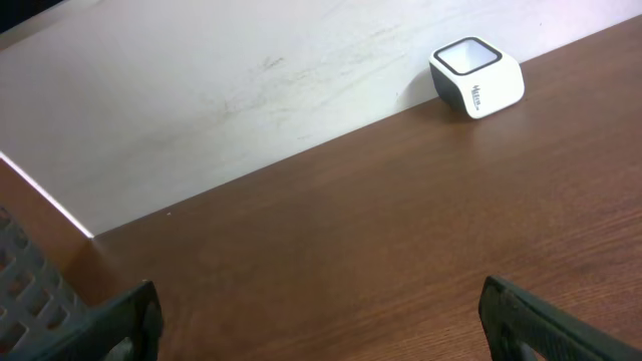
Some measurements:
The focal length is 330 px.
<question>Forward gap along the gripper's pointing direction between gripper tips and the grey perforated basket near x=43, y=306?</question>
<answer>Looking down the gripper's axis, the fingertips are behind the grey perforated basket near x=43, y=306 by 14.9 cm.</answer>
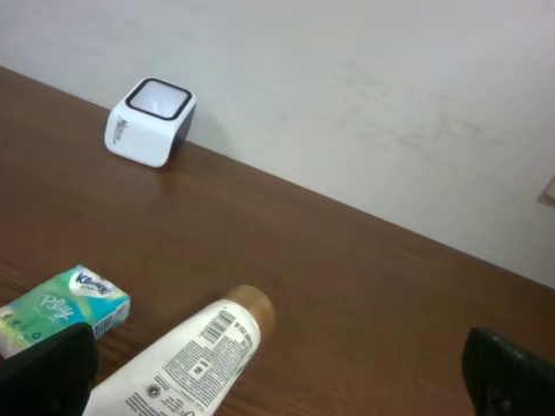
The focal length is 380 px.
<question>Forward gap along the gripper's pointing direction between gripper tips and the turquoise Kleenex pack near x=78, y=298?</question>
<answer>Looking down the gripper's axis, the fingertips are behind the turquoise Kleenex pack near x=78, y=298 by 13.7 cm.</answer>
